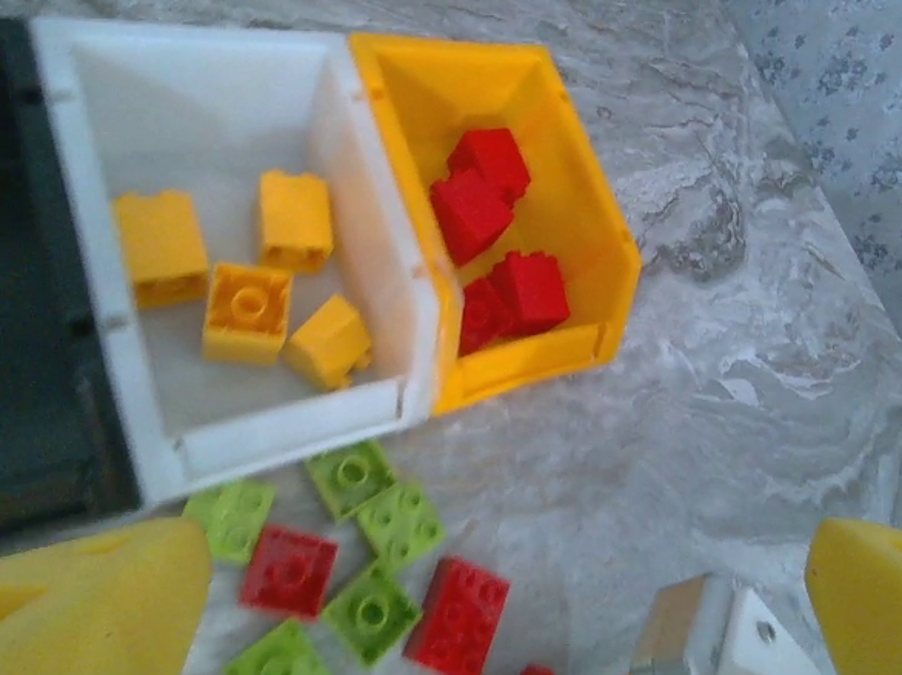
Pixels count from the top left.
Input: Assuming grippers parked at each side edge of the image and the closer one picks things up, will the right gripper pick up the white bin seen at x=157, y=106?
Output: no
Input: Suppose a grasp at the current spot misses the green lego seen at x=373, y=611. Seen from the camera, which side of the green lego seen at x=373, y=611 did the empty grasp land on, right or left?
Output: right
